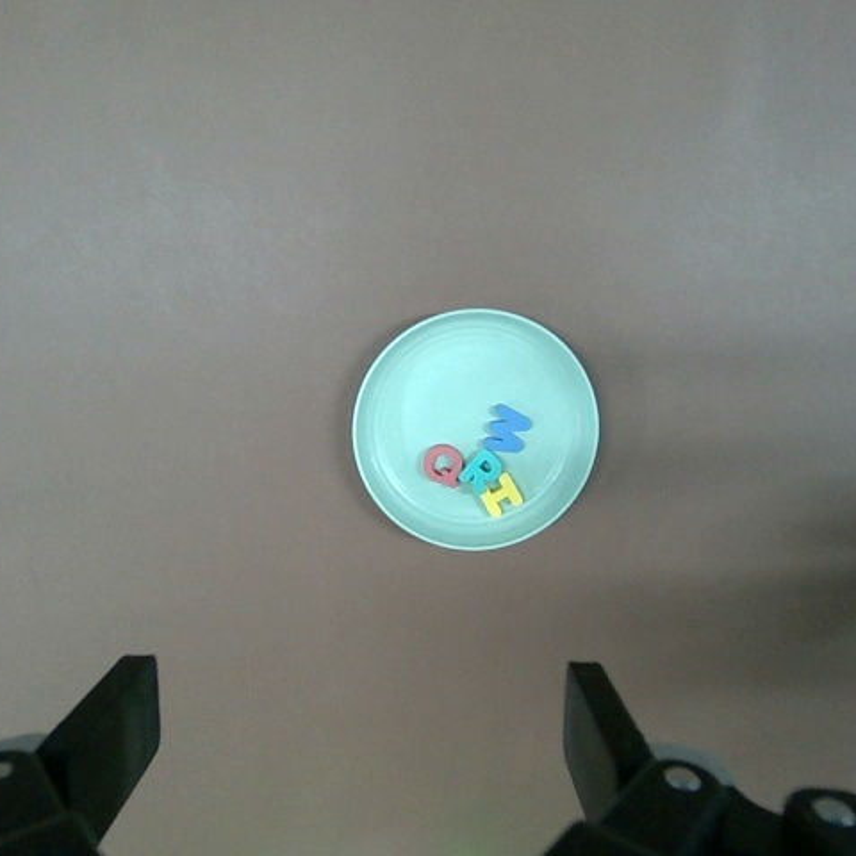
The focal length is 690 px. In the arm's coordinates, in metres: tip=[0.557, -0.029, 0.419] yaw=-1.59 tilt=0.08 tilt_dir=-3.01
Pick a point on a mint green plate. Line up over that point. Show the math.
Mint green plate: pixel (459, 364)
Spot straight below the gripper: (388, 426)
Gap right in the picture: about 0.059 m
Gap up in the picture: about 0.050 m
Picture right, in the arm's axes = (cos(yaw), sin(yaw)) = (cos(-1.59), sin(-1.59)) = (-0.019, -1.000)
Picture up, in the arm's axes = (-sin(yaw), cos(yaw)) = (1.000, -0.019)
Move = gap right * picture right + gap up * picture up = 0.059 * (-0.019, -1.000) + 0.050 * (1.000, -0.019) = (0.049, -0.060) m
Goal = tip + move = (0.557, -0.029) + (0.049, -0.060) = (0.606, -0.089) m
Distance to move = sqrt(0.049^2 + (-0.060)^2) = 0.077 m
Lined up before moving (within 0.02 m)? 0.077 >= 0.02, so no
